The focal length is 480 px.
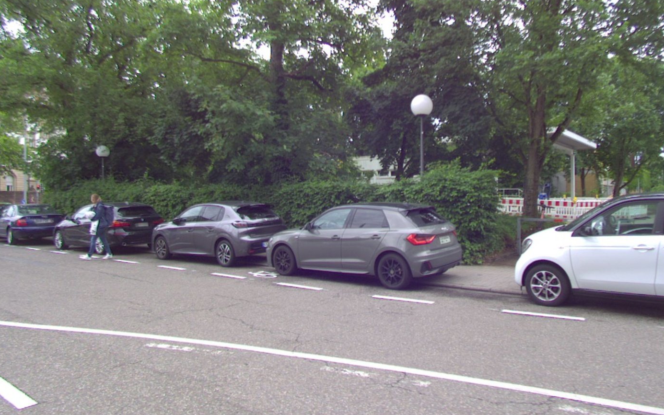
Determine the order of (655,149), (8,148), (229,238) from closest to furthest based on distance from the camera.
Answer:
(229,238) < (655,149) < (8,148)

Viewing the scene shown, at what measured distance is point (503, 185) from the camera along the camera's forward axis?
10718mm

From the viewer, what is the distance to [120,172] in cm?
2748

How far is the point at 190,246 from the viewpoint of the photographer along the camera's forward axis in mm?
11742

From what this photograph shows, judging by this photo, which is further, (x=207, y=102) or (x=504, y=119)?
(x=207, y=102)

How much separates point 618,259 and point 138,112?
2151 centimetres

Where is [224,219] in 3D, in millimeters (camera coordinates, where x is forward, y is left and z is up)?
(11095, 2450, -257)

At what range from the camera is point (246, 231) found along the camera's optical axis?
427 inches

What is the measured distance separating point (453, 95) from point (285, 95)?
6263 mm

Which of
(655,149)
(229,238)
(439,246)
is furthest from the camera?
(655,149)

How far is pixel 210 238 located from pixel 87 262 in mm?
3227

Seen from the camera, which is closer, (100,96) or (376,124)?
(376,124)

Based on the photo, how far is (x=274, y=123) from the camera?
13949 mm

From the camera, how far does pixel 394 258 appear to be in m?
7.92

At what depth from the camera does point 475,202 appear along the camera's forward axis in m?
10.2

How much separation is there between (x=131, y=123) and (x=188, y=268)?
56.2ft

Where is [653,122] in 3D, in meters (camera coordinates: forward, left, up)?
(36.50, -25.59, 6.51)

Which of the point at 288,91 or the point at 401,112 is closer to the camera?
the point at 401,112

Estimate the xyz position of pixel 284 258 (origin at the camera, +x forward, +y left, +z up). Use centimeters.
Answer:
(953, 93, -97)

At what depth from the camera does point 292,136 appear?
1425cm

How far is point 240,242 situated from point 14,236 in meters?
10.7

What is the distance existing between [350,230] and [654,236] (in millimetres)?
4599

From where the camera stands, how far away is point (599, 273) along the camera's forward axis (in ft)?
20.1
